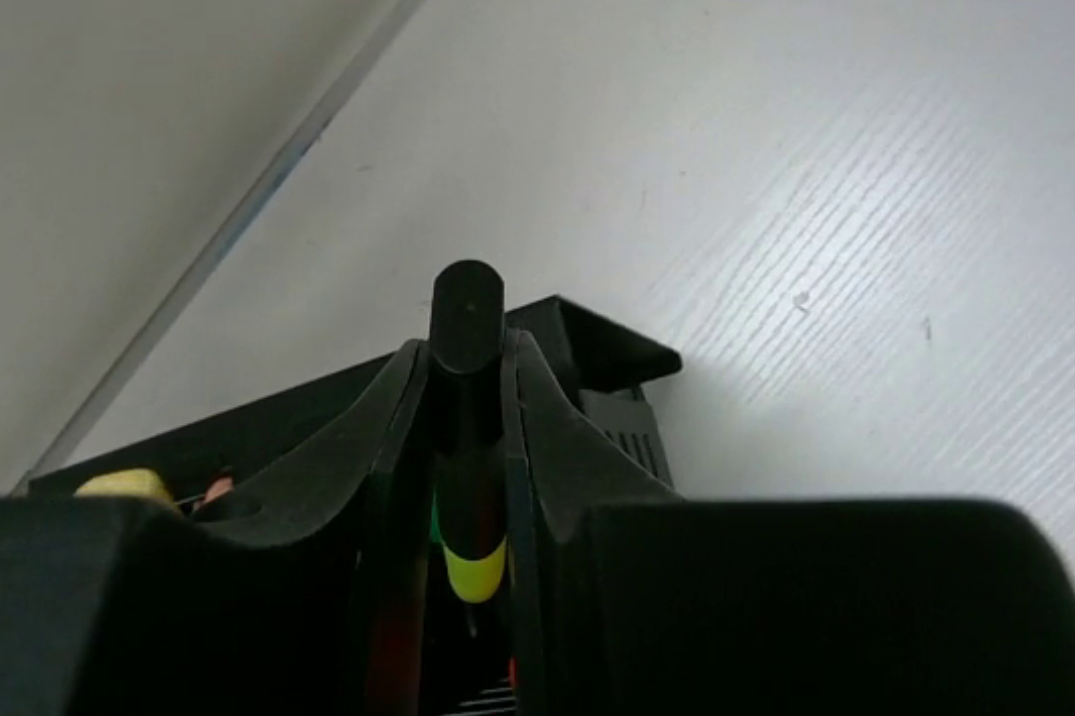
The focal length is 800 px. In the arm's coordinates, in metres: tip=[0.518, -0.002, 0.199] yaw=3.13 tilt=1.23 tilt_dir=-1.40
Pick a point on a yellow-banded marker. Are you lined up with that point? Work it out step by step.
Yellow-banded marker: at (466, 311)
Where the gripper would land if lowered straight down: (697, 424)
Gap right in the picture ≈ 0.009 m (measured in the arm's xy plane; from this camera angle, the point appears left of the landing spot)
Gap up in the picture ≈ 0.003 m
Picture right, in the arm's axes = (cos(yaw), sin(yaw)) = (cos(3.13), sin(3.13)) = (-1.000, 0.012)
Picture up, in the arm's axes = (-sin(yaw), cos(yaw)) = (-0.012, -1.000)
Move = gap right × picture right + gap up × picture up = 0.009 × (-1.000, 0.012) + 0.003 × (-0.012, -1.000) = (-0.009, -0.003) m
Goal = tip + move = (0.518, -0.002) + (-0.009, -0.003) = (0.509, -0.005) m
Length of the move = √((-0.009)² + (-0.003)²) = 0.009 m
Lined up (within 0.02 m)? 0.009 < 0.02, so yes
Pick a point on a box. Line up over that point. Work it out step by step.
Box: at (616, 358)
Where the gripper would land if lowered straight down: (697, 424)
Gap right in the picture ≈ -0.008 m
Gap up in the picture ≈ 0.016 m
Picture right, in the arm's axes = (cos(yaw), sin(yaw)) = (cos(3.13), sin(3.13)) = (-1.000, 0.012)
Picture up, in the arm's axes = (-sin(yaw), cos(yaw)) = (-0.012, -1.000)
Move = gap right × picture right + gap up × picture up = -0.008 × (-1.000, 0.012) + 0.016 × (-0.012, -1.000) = (0.008, -0.016) m
Goal = tip + move = (0.518, -0.002) + (0.008, -0.016) = (0.526, -0.018) m
Length of the move = √(0.008² + (-0.016)²) = 0.018 m
Lined up already (within 0.02 m)? 0.018 < 0.02, so yes
